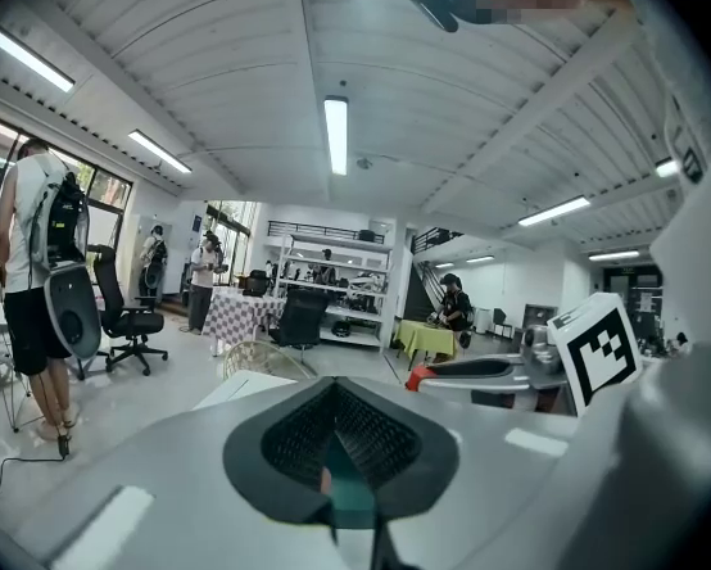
- what's the gap in depth from the point at (217, 322) to the point at (306, 221)
(in centimetres)
- 305 cm
- Which of the point at (172, 215) or the point at (493, 295) is the shorter distance from the camera?
- the point at (172, 215)
- Looking at this photo, what's the depth of the point at (172, 308), in centimetres?
- 290 cm
- How far from the camera would you say the point at (182, 177) is, in centimetres?
- 289 cm
- Let me know the depth of the point at (280, 117). (in centimetres)
- 174 cm
